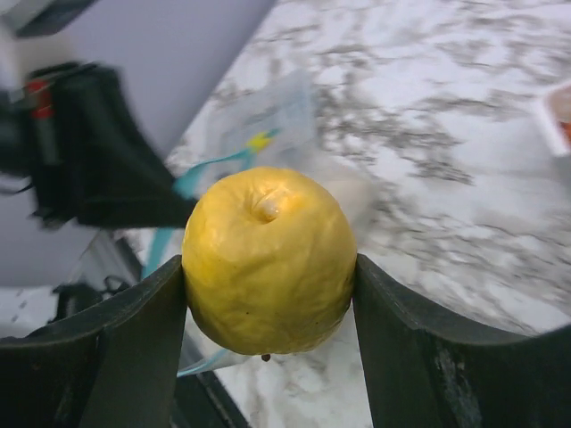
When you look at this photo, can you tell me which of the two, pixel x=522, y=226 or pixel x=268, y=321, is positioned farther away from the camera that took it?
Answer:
pixel x=522, y=226
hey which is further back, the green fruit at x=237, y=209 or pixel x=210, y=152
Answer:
No green fruit visible.
